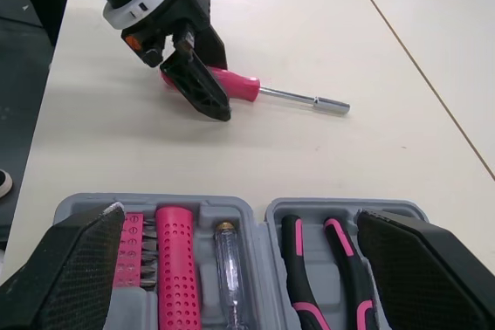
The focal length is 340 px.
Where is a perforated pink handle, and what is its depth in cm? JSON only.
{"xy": [176, 294], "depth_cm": 18.2}
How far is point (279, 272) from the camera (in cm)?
19.8
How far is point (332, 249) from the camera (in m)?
0.220
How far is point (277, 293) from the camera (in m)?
0.190
